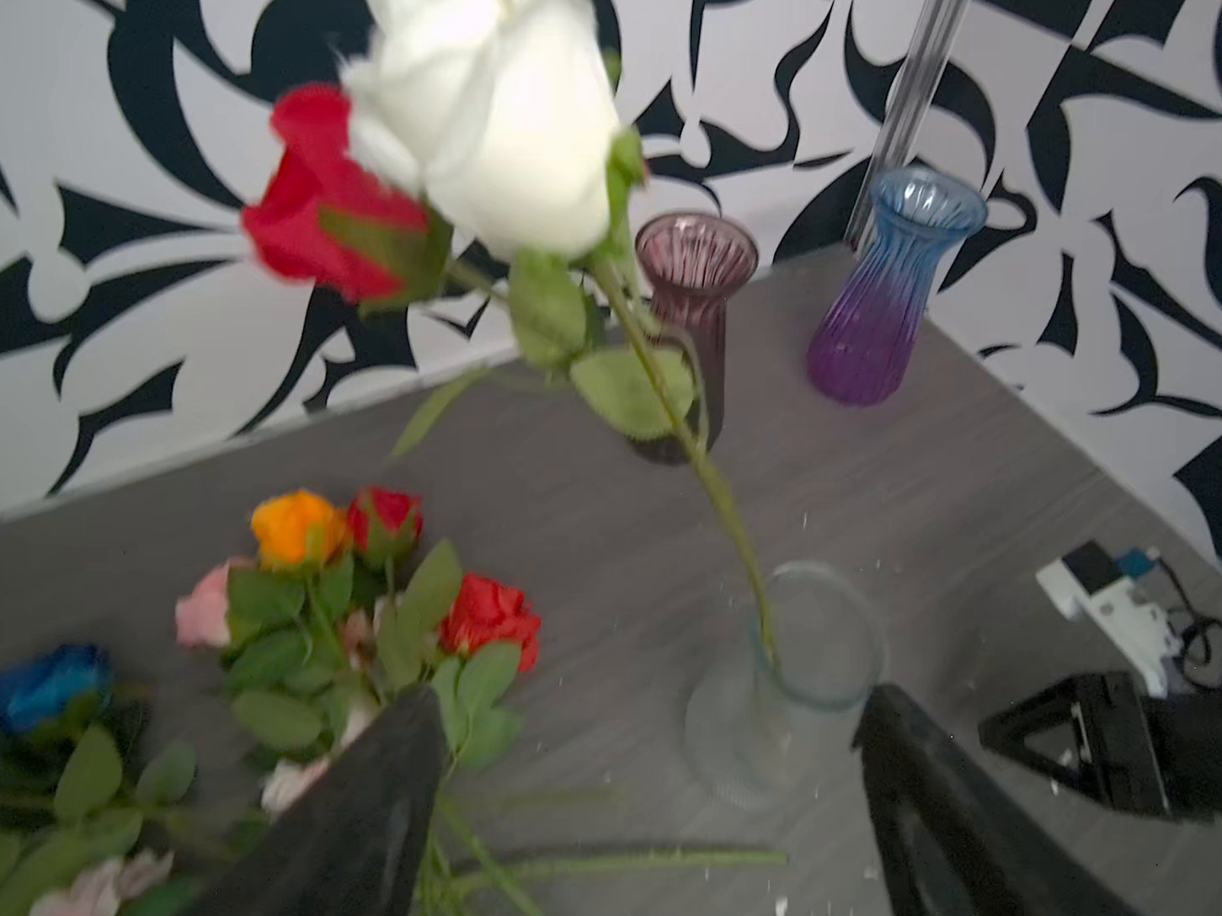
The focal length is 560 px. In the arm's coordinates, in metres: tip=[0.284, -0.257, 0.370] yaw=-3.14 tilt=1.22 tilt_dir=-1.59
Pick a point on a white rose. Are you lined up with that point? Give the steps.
White rose: pixel (498, 109)
Where the gripper would land if lowered straight down: (598, 904)
Error right in the image ≈ -0.029 m
Error up in the image ≈ 0.075 m
Image right, in the arm's axes = (cos(yaw), sin(yaw)) = (cos(-3.14), sin(-3.14)) = (-1.000, -0.002)
Image up, in the arm's axes = (-sin(yaw), cos(yaw)) = (0.002, -1.000)
Move = error right · image right + error up · image up = -0.029 · (-1.000, -0.002) + 0.075 · (0.002, -1.000) = (0.029, -0.075) m
Target = tip + move = (0.284, -0.257) + (0.029, -0.075) = (0.313, -0.332) m
Distance to move = √(0.029² + (-0.075)²) = 0.080 m
Lined up (within 0.02 m)? 0.080 ≥ 0.02, so no
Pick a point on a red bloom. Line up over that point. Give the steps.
Red bloom: pixel (332, 197)
Where the gripper would land if lowered straight down: (598, 904)
Error right in the image ≈ -0.089 m
Error up in the image ≈ 0.122 m
Image right, in the arm's axes = (cos(yaw), sin(yaw)) = (cos(-3.14), sin(-3.14)) = (-1.000, -0.002)
Image up, in the arm's axes = (-sin(yaw), cos(yaw)) = (0.002, -1.000)
Move = error right · image right + error up · image up = -0.089 · (-1.000, -0.002) + 0.122 · (0.002, -1.000) = (0.089, -0.122) m
Target = tip + move = (0.284, -0.257) + (0.089, -0.122) = (0.373, -0.379) m
Distance to move = √(0.089² + (-0.122)²) = 0.151 m
Lined up to begin with (within 0.02 m)? 0.151 ≥ 0.02, so no
